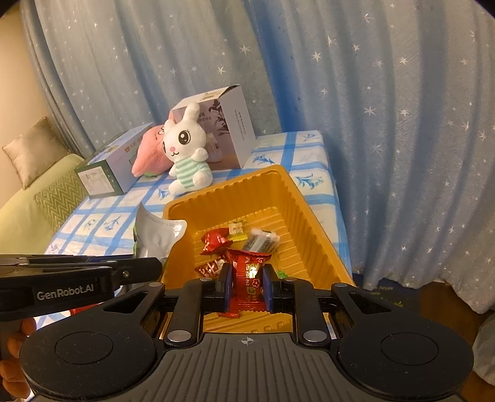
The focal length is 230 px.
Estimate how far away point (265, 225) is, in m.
0.382
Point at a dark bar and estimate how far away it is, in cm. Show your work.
Position in the image: (260, 243)
Edges: (247, 238), (277, 245)
Size in the image = sqrt((277 - 247)^2 + (245 - 238)^2) = 31 px
True size: about 4.5 cm
Distance from the camera = focal length * true size / size in the image = 230 * 4.5 / 31 = 33.4 cm
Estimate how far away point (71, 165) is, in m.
1.205
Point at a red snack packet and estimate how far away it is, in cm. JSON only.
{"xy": [247, 278], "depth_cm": 13.8}
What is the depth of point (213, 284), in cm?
9.8
